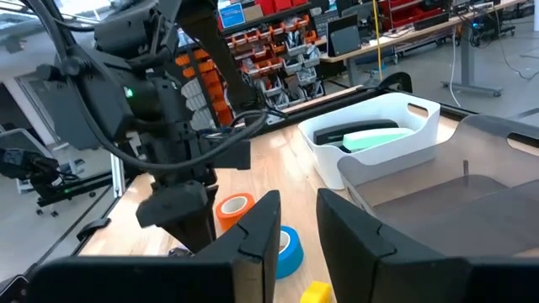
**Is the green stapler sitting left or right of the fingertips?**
right

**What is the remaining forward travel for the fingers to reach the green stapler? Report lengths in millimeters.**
326

